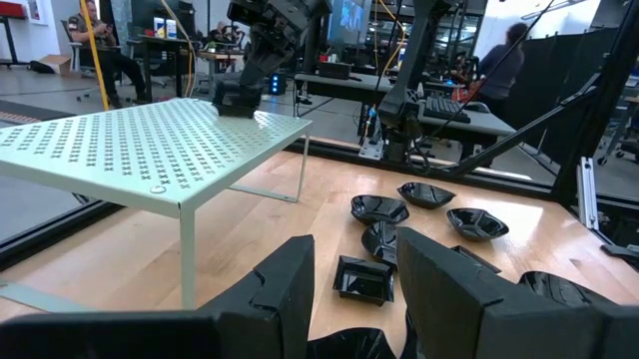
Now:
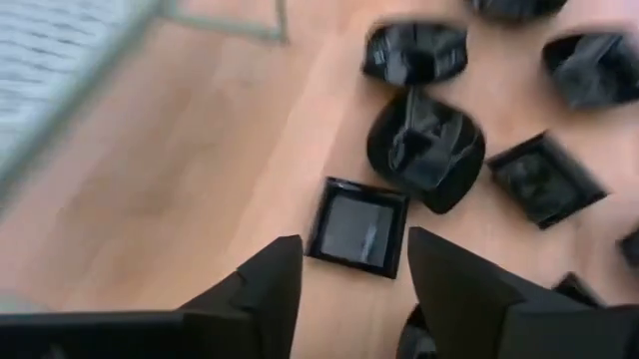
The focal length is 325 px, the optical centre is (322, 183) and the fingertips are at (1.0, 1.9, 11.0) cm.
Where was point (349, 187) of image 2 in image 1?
[354, 263]
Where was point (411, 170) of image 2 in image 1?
[386, 254]
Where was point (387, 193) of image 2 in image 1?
[377, 266]
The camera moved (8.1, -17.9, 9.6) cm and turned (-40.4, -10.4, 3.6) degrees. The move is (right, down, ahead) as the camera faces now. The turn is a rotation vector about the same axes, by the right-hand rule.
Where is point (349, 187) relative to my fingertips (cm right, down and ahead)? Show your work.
Same point in image 1: (354, 263)
Lens distortion: small
Corrected for the turn = (354, 263) rotated by (40.4, 10.4, -3.6) degrees = (421, 13)
Disparity in y = 13 - 187 = -174 px
Pixels from centre = 13 - 183 = -170 px
Depth = (focal length · move down - pixels from centre · move ahead) / disparity = (325 · (-17.9) - (-170) · 9.6) / (-174) = (-5817.5 - (-1632)) / (-174) = -4185.5 / (-174) = 24.1 cm
Right of the camera = (x - centre x) · depth / focal length = (349 - 322) · 24.1 / 325 = 2.0 cm
Down from the camera = (y - centre y) · depth / focal length = (187 - 183) · 24.1 / 325 = 0.3 cm
Offset = (right, down, depth) - fingertips = (2.0, 0.3, 24.1) - (1.0, 1.9, 11.0) = (1.0, -1.6, 13.1) cm
Between the fingers? no
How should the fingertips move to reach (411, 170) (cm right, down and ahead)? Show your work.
Same point in image 1: (386, 254)
Lens distortion: small
Corrected for the turn = (386, 254) rotated by (40.4, 10.4, -3.6) degrees = (461, -2)
Disparity in y = -2 - 170 = -172 px
Pixels from centre = -2 - 183 = -185 px
Depth = (focal length · move down - pixels from centre · move ahead) / disparity = (325 · (-17.9) - (-185) · 9.6) / (-172) = (-5817.5 - (-1776)) / (-172) = -4041.5 / (-172) = 23.5 cm
Right of the camera = (x - centre x) · depth / focal length = (411 - 322) · 23.5 / 325 = 6.4 cm
Down from the camera = (y - centre y) · depth / focal length = (170 - 183) · 23.5 / 325 = -0.9 cm
Offset = (right, down, depth) - fingertips = (6.4, -0.9, 23.5) - (1.0, 1.9, 11.0) = (5.4, -2.8, 12.5) cm
Between the fingers? no
